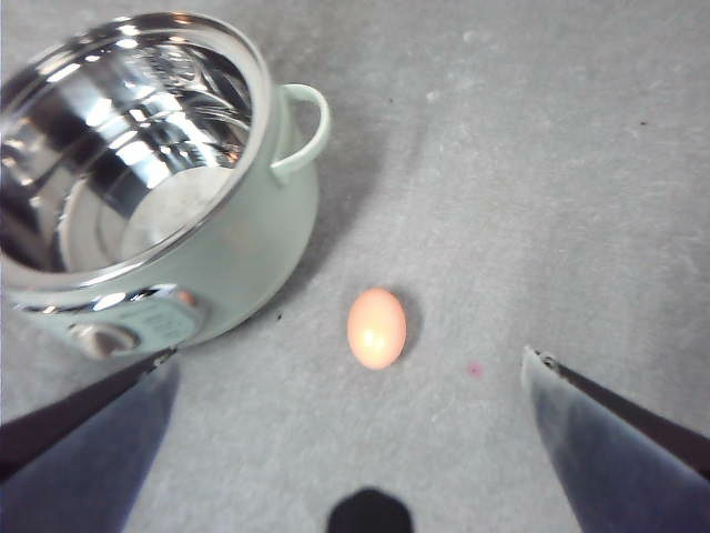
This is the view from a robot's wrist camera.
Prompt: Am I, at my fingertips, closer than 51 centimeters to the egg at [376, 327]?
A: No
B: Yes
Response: B

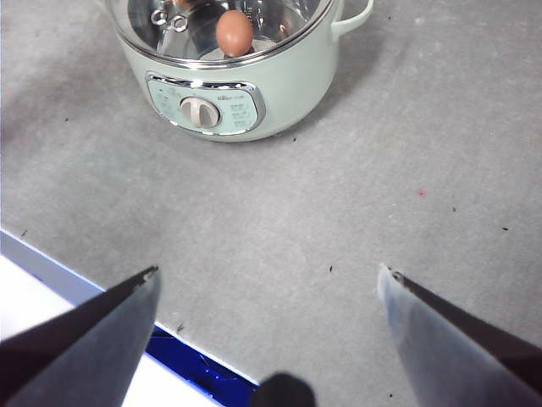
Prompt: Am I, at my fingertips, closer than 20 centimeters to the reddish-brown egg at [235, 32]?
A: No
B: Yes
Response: A

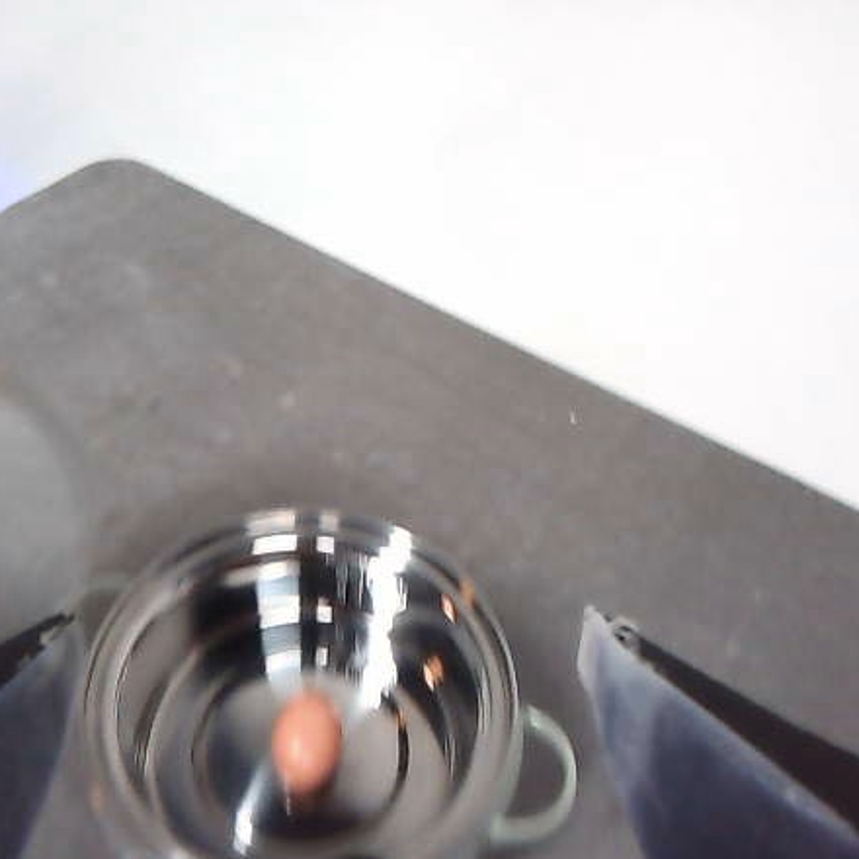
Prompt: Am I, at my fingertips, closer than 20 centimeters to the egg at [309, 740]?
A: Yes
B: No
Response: B

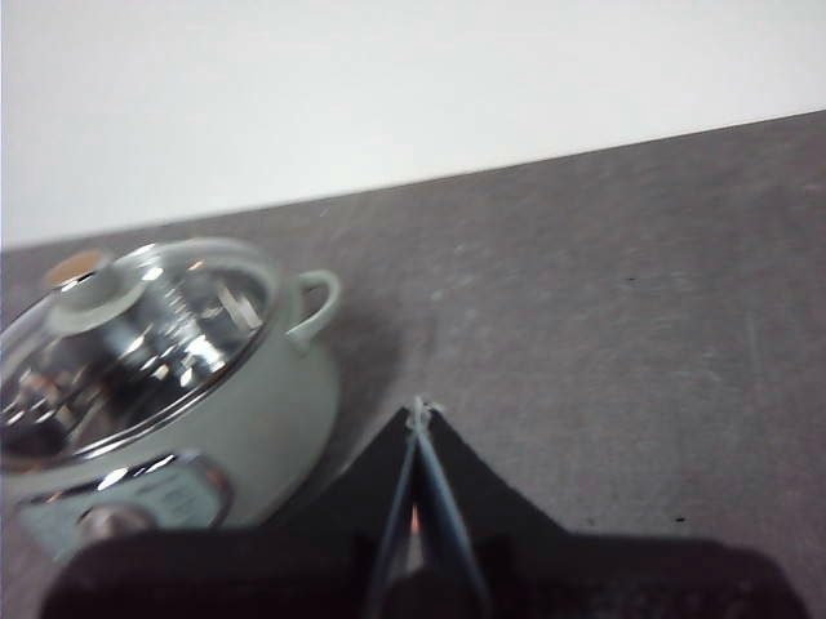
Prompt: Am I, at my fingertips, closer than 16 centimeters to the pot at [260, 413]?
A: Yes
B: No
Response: B

